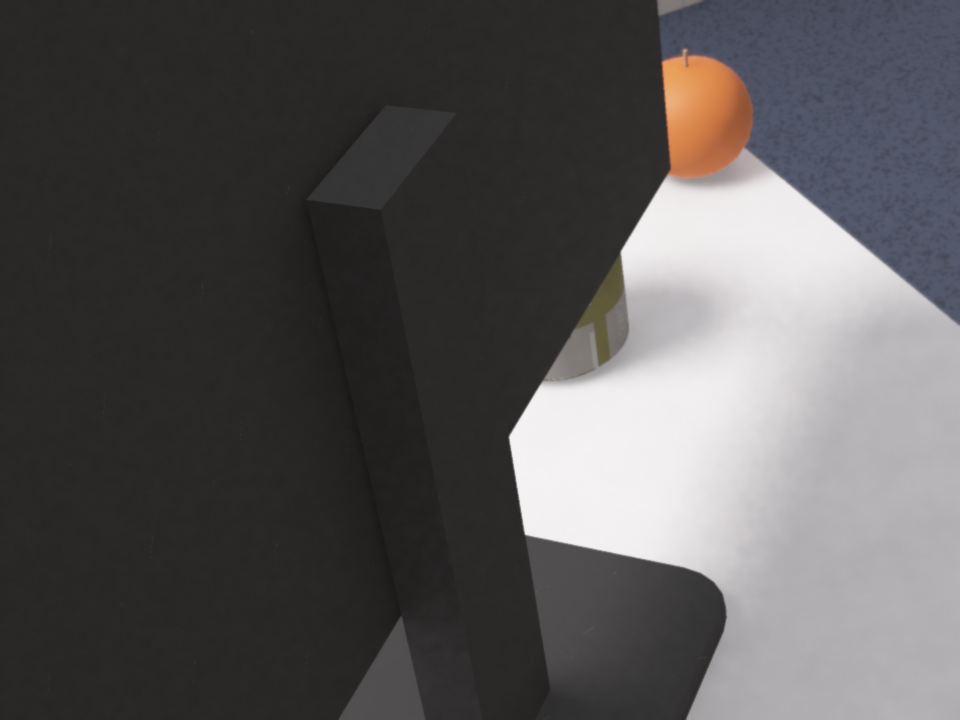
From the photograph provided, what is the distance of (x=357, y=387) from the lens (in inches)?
23.08

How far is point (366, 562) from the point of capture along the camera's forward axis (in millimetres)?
623

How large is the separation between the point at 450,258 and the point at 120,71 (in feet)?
0.52

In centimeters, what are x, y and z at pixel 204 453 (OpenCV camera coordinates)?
(-7.8, 2.6, 51.5)

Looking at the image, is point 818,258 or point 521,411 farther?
point 818,258

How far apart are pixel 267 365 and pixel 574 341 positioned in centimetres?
36.3

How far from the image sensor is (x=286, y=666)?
0.58 m

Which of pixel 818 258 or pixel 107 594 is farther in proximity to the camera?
pixel 818 258

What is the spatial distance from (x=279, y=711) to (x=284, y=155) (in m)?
0.18

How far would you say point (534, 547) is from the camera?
0.80 meters

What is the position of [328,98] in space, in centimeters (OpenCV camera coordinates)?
(-4.6, -7.9, 55.0)

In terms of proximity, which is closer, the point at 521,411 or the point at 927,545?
the point at 521,411

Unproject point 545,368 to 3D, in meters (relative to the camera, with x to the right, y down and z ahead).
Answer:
(0.027, 0.004, 0.751)

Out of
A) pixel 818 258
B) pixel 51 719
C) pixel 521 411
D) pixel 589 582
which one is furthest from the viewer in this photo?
pixel 818 258

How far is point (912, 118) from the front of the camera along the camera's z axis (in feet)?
7.25

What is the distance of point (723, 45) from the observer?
2410mm

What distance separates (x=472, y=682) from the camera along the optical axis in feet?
2.17

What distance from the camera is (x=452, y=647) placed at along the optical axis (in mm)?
652

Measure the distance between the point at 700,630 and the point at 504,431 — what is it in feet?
0.51

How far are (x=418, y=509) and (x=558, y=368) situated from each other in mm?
293

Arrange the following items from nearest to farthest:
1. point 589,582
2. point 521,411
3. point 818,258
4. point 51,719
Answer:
1. point 51,719
2. point 521,411
3. point 589,582
4. point 818,258

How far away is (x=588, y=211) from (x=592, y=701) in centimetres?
20.3

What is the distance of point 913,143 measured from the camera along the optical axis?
2.17 m
